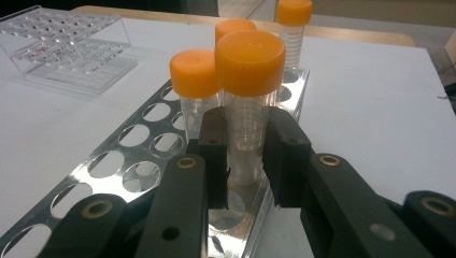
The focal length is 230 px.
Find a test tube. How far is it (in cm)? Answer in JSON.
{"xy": [191, 65], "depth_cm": 7.8}
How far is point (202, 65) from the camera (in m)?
0.079
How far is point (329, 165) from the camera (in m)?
0.071
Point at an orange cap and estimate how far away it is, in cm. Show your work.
Location: (294, 11)
Endpoints: (276, 12), (311, 12)
Size in pixels = 311 - 276 = 35 px
Physical size: about 2.0 cm
Depth = focal length * physical size / size in pixels = 230 * 2.0 / 35 = 13.1 cm
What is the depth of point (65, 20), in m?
0.307
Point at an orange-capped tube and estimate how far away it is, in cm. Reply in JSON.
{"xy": [230, 25], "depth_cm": 10.2}
